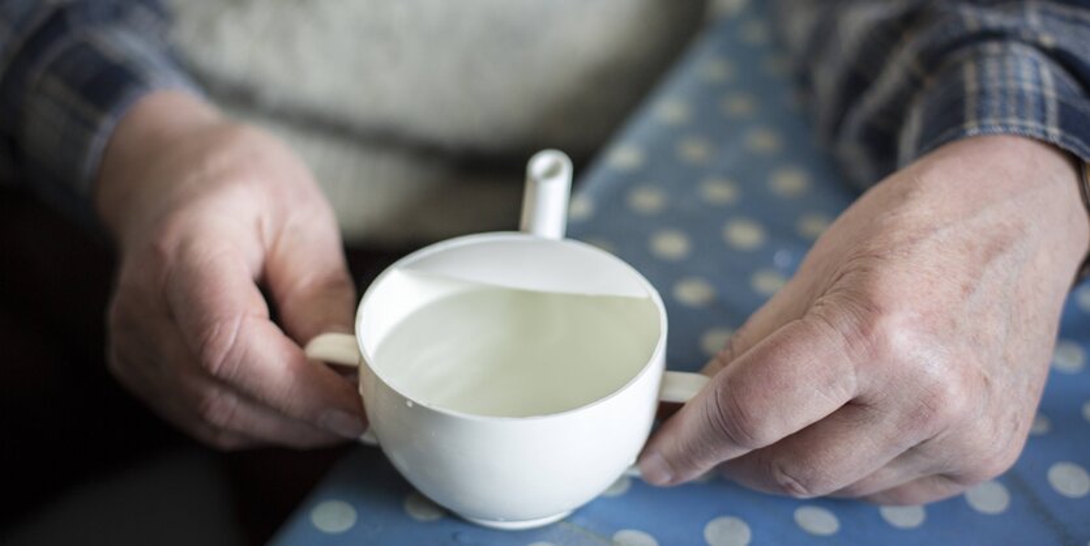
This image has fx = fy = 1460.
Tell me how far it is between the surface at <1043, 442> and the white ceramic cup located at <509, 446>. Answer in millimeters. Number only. 195
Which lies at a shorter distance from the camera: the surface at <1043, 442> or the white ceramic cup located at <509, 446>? white ceramic cup located at <509, 446>
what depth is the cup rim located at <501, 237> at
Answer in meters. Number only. 0.474
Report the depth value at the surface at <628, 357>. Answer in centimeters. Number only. 46.9
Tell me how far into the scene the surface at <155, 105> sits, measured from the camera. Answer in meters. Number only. 0.610
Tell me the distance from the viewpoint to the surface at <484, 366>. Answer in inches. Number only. 19.4
